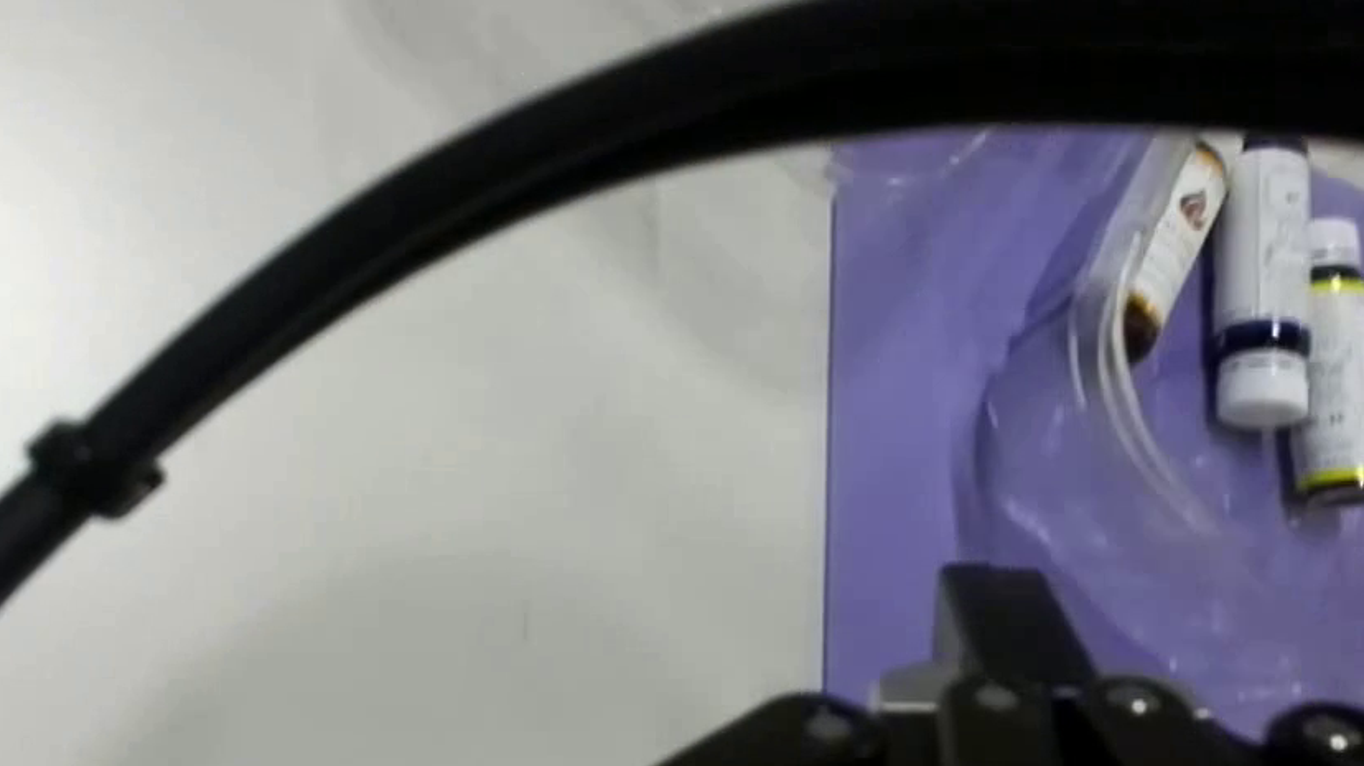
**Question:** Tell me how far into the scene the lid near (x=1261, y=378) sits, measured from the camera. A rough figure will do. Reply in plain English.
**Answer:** In this image, the depth of the lid near (x=1261, y=378) is roughly 31 cm.

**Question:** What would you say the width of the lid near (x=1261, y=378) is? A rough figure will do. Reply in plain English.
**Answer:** The real-world width of the lid near (x=1261, y=378) is close to 2 cm.

